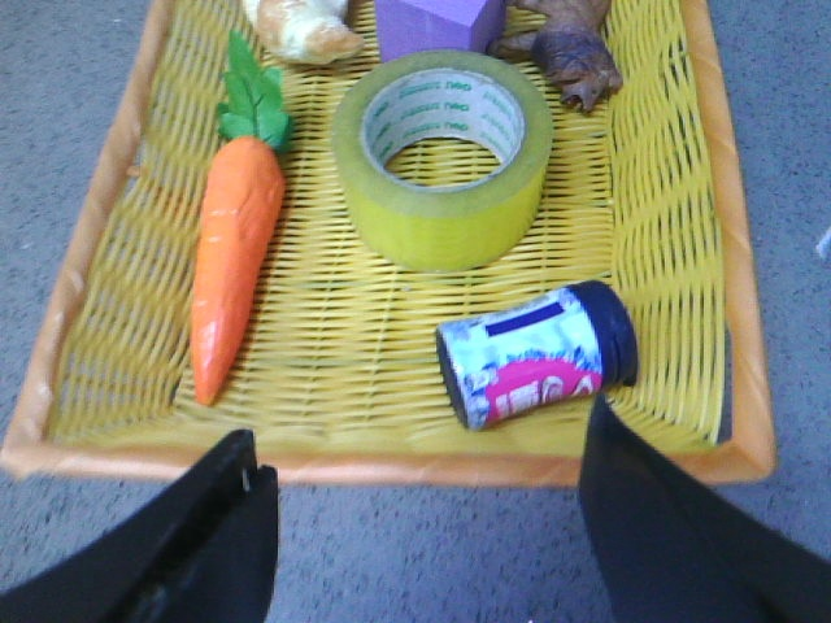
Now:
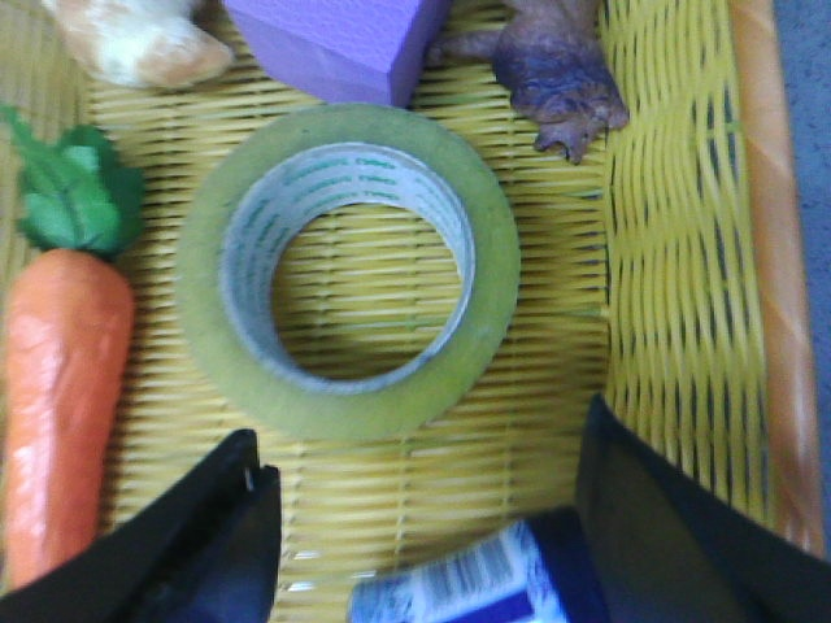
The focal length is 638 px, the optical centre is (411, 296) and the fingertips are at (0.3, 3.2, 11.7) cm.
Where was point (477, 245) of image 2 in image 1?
[525, 118]
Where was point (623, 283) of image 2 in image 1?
[622, 179]
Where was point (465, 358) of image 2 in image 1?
[518, 175]
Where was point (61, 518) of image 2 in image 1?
[234, 291]
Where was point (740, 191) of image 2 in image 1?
[690, 84]
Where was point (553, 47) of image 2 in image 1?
[572, 31]
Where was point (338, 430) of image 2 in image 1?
[435, 211]
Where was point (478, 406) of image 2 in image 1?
[521, 255]
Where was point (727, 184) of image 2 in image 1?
[683, 84]
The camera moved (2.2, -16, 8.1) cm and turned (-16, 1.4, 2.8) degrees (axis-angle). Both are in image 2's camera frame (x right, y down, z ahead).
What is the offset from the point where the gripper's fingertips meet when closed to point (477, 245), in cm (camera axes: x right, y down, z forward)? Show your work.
Match in image 1: (525, 118)
Lens distortion: small
Corrected for the turn = (525, 118) rotated by (16, -1.4, -2.8) degrees = (508, -101)
Shift in y = -101 − 245 = -346 px
Pixels from centre = -101 − 296 = -397 px
Depth = (focal length × move down − pixels from centre × move ahead) / shift = (638 × (-16) − (-397) × 8.1) / (-346) = (-10208 − (-3215.7)) / (-346) = -6992.3 / (-346) = 20.2 cm
Right of the camera = (x − centre x) × depth / focal length = (477 − 411) × 20.2 / 638 = 2.1 cm
Down from the camera = (y − centre y) × depth / focal length = (245 − 296) × 20.2 / 638 = -1.6 cm
Offset = (right, down, depth) − fingertips = (2.1, -1.6, 20.2) − (0.3, 3.2, 11.7) = (1.8, -4.8, 8.5) cm
Between the fingers? no
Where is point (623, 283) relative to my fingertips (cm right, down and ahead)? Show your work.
Match in image 1: (622, 179)
Lens distortion: small
Corrected for the turn = (622, 179) rotated by (16, -1.4, -2.8) degrees = (614, -30)
Shift in y = -30 − 283 = -313 px
Pixels from centre = -30 − 296 = -326 px
Depth = (focal length × move down − pixels from centre × move ahead) / shift = (638 × (-16) − (-326) × 8.1) / (-313) = (-10208 − (-2640.6)) / (-313) = -7567.4 / (-313) = 24.2 cm
Right of the camera = (x − centre x) × depth / focal length = (623 − 411) × 24.2 / 638 = 8.0 cm
Down from the camera = (y − centre y) × depth / focal length = (283 − 296) × 24.2 / 638 = -0.5 cm
Offset = (right, down, depth) − fingertips = (8.0, -0.5, 24.2) − (0.3, 3.2, 11.7) = (7.7, -3.7, 12.5) cm
Between the fingers? no
